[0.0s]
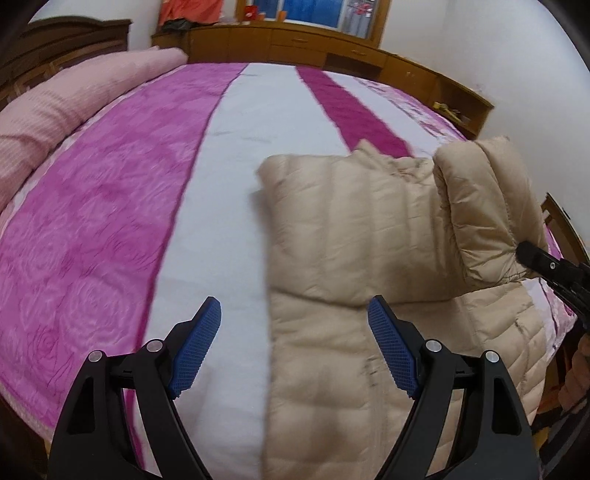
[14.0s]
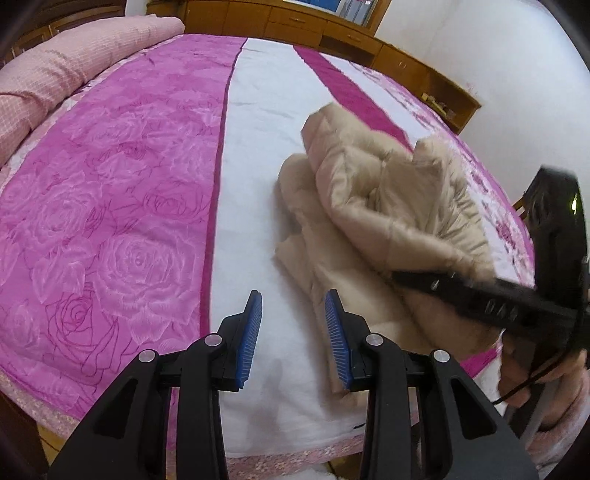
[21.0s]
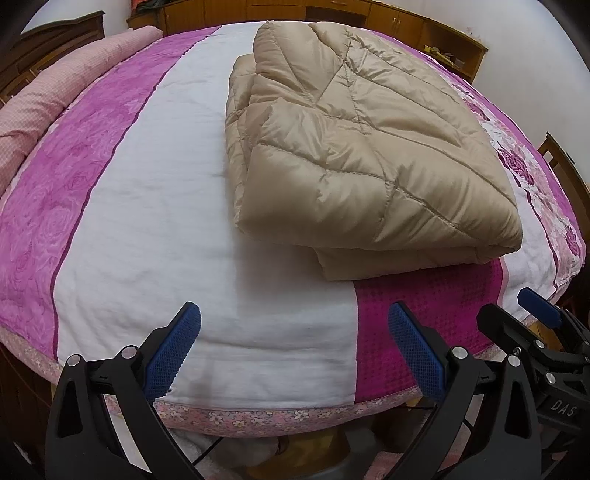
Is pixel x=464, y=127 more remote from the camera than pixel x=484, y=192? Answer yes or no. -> Yes
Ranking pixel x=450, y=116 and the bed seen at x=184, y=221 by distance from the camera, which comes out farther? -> The bed seen at x=184, y=221
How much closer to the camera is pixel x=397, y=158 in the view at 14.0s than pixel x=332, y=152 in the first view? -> 24.0 cm
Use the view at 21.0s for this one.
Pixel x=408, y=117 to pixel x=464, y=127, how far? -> ~6.5 cm
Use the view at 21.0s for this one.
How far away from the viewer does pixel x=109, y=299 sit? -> ~14.5 cm
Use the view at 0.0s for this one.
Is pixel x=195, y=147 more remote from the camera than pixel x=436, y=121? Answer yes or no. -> No
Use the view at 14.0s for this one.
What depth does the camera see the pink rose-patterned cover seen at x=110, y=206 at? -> ~19.6 cm
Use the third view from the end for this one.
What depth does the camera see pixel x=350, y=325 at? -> ~17.7 cm
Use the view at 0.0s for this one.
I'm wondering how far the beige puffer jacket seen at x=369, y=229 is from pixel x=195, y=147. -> ~32.8 cm
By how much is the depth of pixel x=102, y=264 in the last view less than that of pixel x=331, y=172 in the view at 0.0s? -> 7.4 cm
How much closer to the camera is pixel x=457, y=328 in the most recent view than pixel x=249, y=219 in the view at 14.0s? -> 8.2 cm
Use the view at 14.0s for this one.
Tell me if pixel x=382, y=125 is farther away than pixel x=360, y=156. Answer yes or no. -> Yes
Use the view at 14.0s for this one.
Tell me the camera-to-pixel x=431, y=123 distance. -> ~77.9 cm
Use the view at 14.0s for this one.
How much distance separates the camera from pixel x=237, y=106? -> ~37.9 cm
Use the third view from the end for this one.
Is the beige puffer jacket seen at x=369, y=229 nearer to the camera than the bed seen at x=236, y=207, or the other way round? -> The beige puffer jacket
